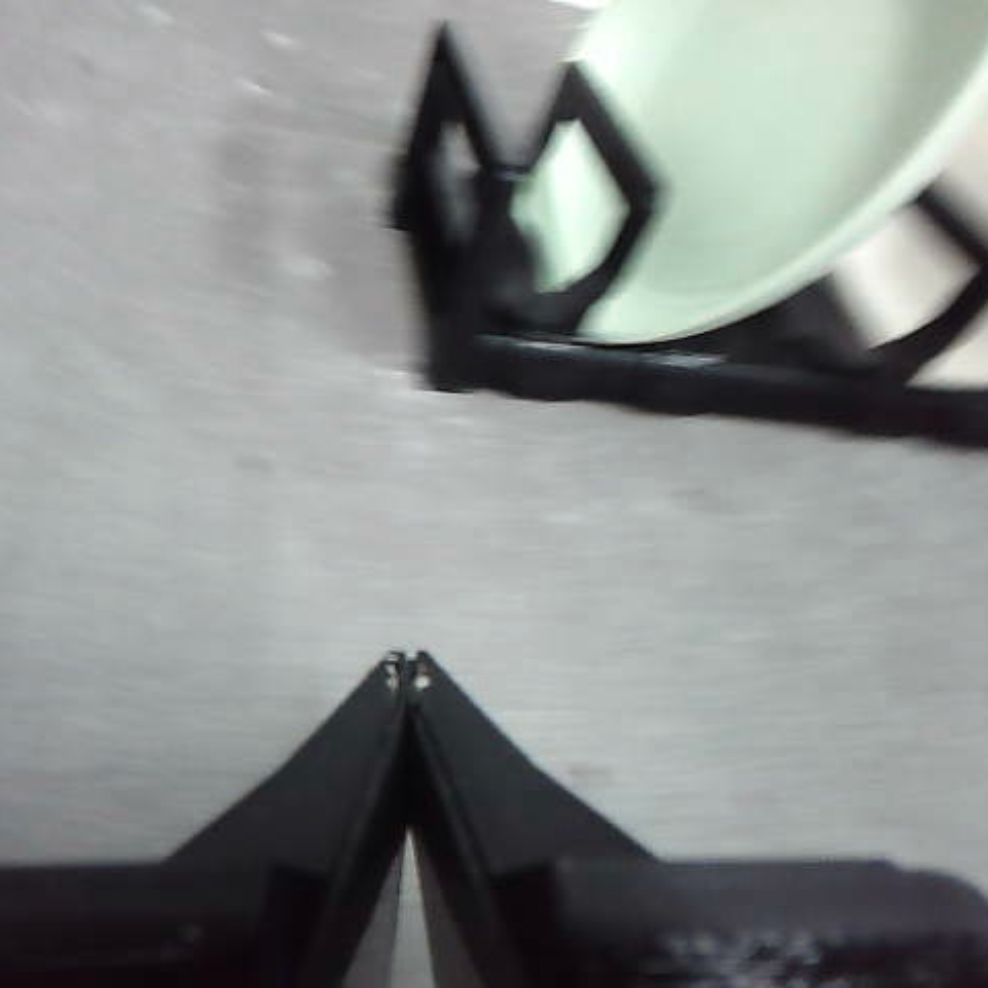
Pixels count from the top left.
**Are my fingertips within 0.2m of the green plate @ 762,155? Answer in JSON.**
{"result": false}

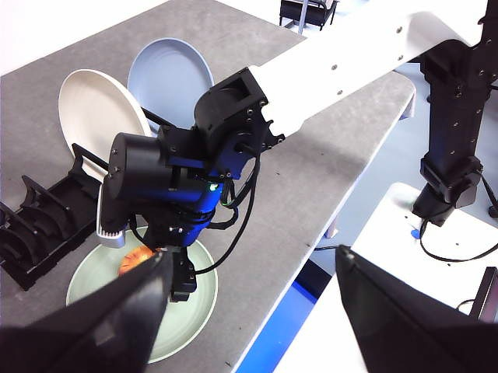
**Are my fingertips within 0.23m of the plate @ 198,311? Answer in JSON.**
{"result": false}

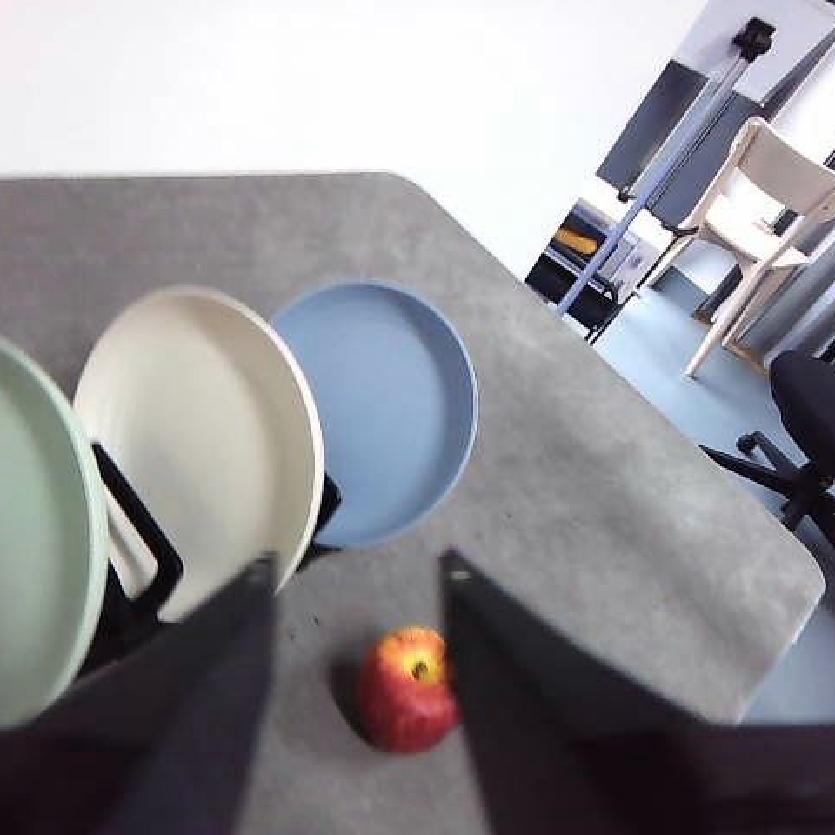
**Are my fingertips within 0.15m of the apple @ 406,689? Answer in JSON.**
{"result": false}

